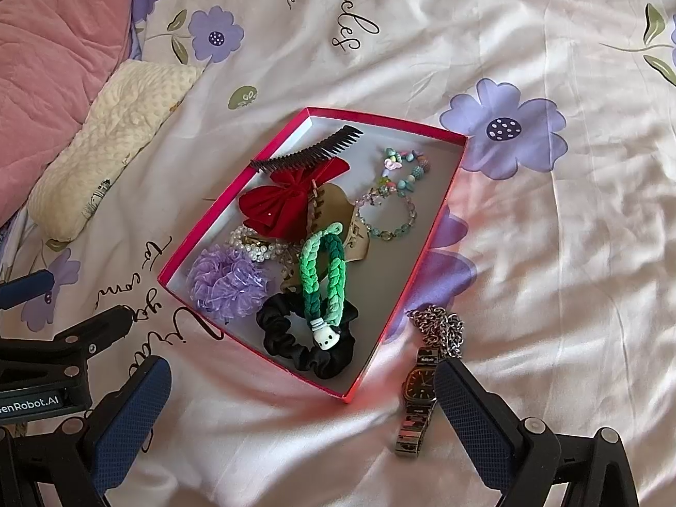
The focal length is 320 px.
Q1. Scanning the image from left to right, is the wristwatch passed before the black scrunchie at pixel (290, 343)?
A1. No

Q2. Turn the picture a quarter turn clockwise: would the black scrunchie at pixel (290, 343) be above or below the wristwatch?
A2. Above

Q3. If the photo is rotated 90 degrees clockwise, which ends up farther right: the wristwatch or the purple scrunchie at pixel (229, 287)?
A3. The purple scrunchie

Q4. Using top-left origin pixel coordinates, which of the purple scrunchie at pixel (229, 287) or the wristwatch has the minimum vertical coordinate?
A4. The purple scrunchie

